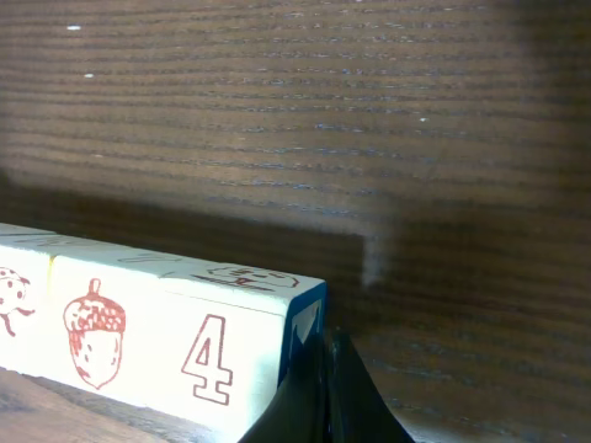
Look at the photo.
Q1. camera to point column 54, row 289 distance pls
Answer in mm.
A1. Approximately 94 millimetres.

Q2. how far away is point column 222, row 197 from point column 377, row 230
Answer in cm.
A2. I get 4.5 centimetres.

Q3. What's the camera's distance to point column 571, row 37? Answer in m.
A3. The depth is 0.087 metres.

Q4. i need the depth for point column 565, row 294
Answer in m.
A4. Close to 0.087 metres.

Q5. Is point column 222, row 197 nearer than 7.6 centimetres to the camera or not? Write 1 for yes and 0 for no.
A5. 0

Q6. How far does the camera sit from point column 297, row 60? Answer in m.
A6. The depth is 0.109 metres.

